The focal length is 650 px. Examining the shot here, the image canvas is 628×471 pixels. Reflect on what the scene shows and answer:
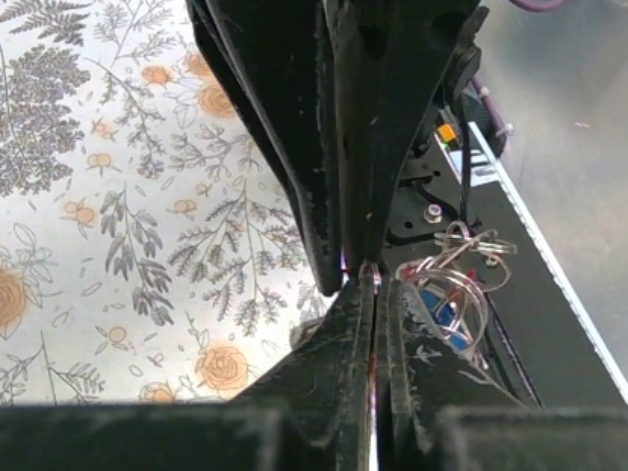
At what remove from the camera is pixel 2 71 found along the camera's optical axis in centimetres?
50.2

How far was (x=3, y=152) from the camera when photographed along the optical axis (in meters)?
0.462

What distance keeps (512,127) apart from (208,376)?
32.2cm

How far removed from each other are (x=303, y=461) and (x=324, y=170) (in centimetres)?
9.9

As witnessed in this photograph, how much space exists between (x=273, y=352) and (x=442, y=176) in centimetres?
18.9

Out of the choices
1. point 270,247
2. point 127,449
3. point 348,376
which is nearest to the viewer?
point 127,449

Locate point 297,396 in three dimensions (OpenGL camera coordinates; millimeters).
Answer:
(-2, -20, -82)

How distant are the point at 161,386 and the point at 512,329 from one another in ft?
0.734

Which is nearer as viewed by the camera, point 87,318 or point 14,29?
point 87,318

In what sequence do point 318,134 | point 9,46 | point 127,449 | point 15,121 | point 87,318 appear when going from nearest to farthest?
point 127,449 < point 318,134 < point 87,318 < point 15,121 < point 9,46

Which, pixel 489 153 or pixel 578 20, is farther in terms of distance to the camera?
pixel 578 20

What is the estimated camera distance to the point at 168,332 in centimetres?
40.2

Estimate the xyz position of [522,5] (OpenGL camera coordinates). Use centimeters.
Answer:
(21.5, 23.6, -63.9)

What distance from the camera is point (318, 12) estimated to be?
0.104 metres

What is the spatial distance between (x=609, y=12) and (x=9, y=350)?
640 mm

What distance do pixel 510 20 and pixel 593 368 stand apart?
0.371 m

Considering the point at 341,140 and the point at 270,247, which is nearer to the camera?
the point at 341,140

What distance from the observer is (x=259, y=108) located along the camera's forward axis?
0.402 feet

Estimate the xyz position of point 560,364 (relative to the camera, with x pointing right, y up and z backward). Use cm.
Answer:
(16.3, -8.5, -41.5)

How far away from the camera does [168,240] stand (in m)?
0.438

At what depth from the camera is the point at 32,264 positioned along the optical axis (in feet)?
1.367

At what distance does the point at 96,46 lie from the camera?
53.1 cm

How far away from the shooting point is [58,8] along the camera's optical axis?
0.548 m
